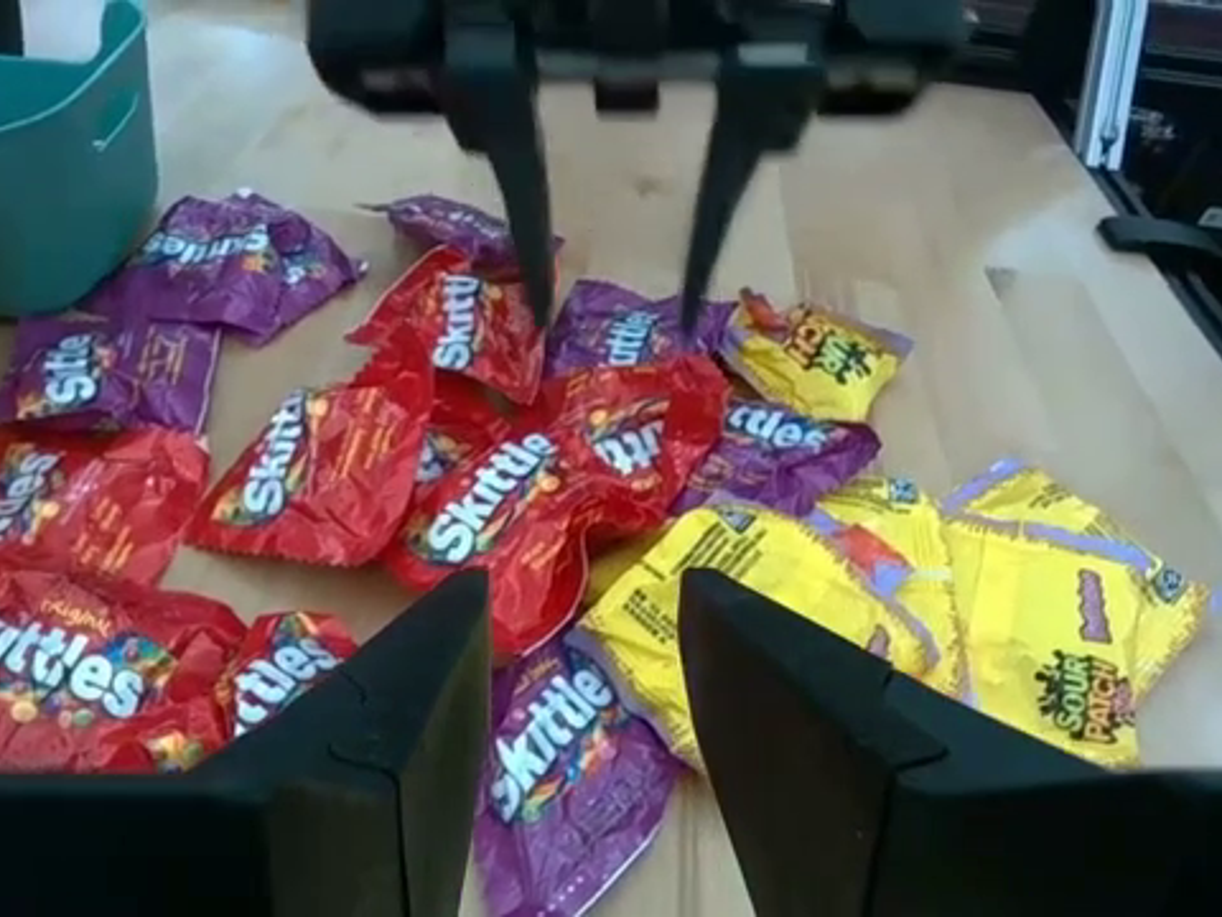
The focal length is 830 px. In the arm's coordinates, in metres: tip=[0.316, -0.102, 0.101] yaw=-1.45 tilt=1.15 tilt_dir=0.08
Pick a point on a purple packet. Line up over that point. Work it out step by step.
Purple packet: pixel (579, 778)
Where the gripper would land: (527, 878)
Gap right in the picture ~ 0.013 m
Gap up in the picture ~ 0.022 m
Picture right, in the arm's axes = (cos(yaw), sin(yaw)) = (cos(-1.45), sin(-1.45)) = (0.121, -0.993)
Picture up, in the arm's axes = (-sin(yaw), cos(yaw)) = (0.993, 0.121)
Move = gap right * picture right + gap up * picture up = 0.013 * (0.121, -0.993) + 0.022 * (0.993, 0.121) = (0.023, -0.010) m
Goal = tip + move = (0.316, -0.102) + (0.023, -0.010) = (0.339, -0.112) m
Length of the move = sqrt(0.023**2 + (-0.010)**2) = 0.025 m
Lined up before moving (within 0.02 m)? 0.025 >= 0.02, so no
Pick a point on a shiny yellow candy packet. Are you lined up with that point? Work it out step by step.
Shiny yellow candy packet: pixel (1014, 495)
Where the gripper would land: (527, 878)
Gap right in the picture ~ 0.160 m
Gap up in the picture ~ 0.123 m
Picture right, in the arm's axes = (cos(yaw), sin(yaw)) = (cos(-1.45), sin(-1.45)) = (0.121, -0.993)
Picture up, in the arm's axes = (-sin(yaw), cos(yaw)) = (0.993, 0.121)
Move = gap right * picture right + gap up * picture up = 0.160 * (0.121, -0.993) + 0.123 * (0.993, 0.121) = (0.141, -0.144) m
Goal = tip + move = (0.316, -0.102) + (0.141, -0.144) = (0.457, -0.246) m
Length of the move = sqrt(0.141**2 + (-0.144)**2) = 0.202 m
Lined up (within 0.02 m)? 0.202 >= 0.02, so no
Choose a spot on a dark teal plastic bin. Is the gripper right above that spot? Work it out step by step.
Dark teal plastic bin: pixel (19, 131)
Where the gripper would land: (527, 878)
Gap right in the picture ~ -0.169 m
Gap up in the picture ~ 0.196 m
Picture right, in the arm's axes = (cos(yaw), sin(yaw)) = (cos(-1.45), sin(-1.45)) = (0.121, -0.993)
Picture up, in the arm's axes = (-sin(yaw), cos(yaw)) = (0.993, 0.121)
Move = gap right * picture right + gap up * picture up = -0.169 * (0.121, -0.993) + 0.196 * (0.993, 0.121) = (0.174, 0.192) m
Goal = tip + move = (0.316, -0.102) + (0.174, 0.192) = (0.490, 0.090) m
Length of the move = sqrt(0.174**2 + 0.192**2) = 0.259 m
Lined up (within 0.02 m)? 0.259 >= 0.02, so no
